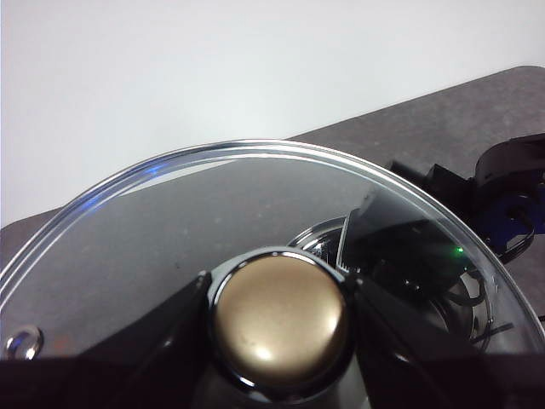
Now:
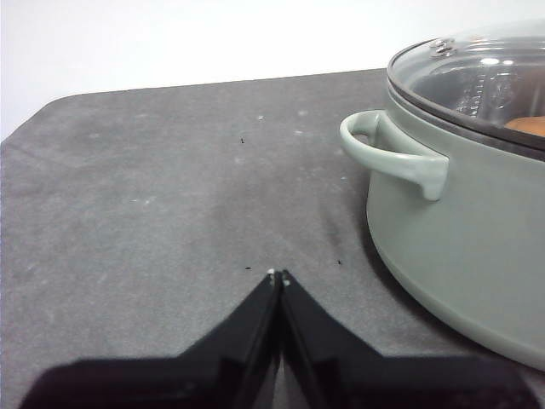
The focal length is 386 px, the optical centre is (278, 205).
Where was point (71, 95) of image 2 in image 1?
[14, 225]
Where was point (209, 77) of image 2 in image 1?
hidden
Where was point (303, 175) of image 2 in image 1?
hidden
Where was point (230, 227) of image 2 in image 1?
hidden
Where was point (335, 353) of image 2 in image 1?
on the gripper
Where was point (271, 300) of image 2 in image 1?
on the gripper
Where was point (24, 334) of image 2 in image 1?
out of view
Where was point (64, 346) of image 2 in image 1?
out of view
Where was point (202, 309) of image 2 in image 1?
out of view
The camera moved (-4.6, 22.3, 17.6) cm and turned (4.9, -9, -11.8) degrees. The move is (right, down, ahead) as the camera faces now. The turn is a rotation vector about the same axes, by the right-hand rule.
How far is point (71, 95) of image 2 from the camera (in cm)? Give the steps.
In image 1: (14, 225)
Lens distortion: small
Without the rotation = (14, 225) rotated by (-4.9, 9, 11.8) degrees = (92, 211)
Disparity in y = 211 - 95 = 116 px
Pixels from centre = 211 - 205 = 6 px
Depth = (focal length × move down - pixels from centre × move ahead) / disparity = (386 × 22.3 - 6 × 17.6) / 116 = (8607.8 - 105.6) / 116 = 8502.2 / 116 = 73.3 cm
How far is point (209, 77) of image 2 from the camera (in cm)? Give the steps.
In image 1: hidden, so can't triangulate
Depth ≈ 74.4 cm
